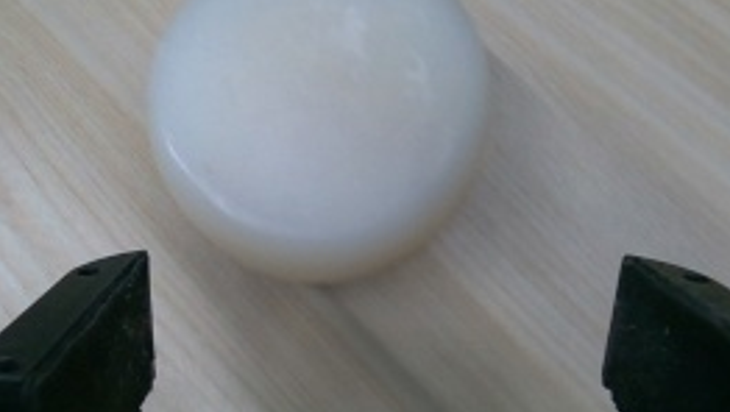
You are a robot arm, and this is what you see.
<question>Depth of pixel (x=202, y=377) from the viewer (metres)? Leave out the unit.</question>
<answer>0.132</answer>
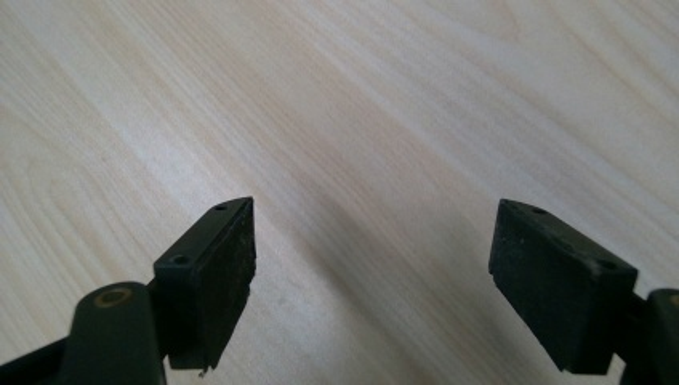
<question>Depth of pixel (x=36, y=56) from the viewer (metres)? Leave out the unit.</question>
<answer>0.147</answer>
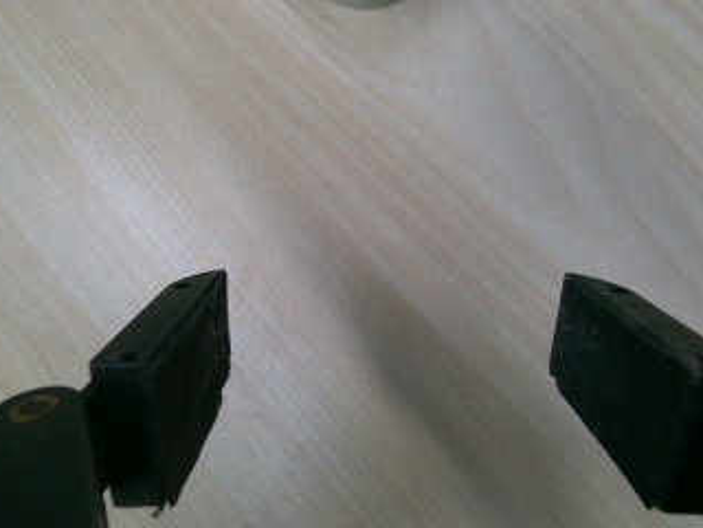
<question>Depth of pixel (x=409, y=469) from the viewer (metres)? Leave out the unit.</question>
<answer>0.140</answer>
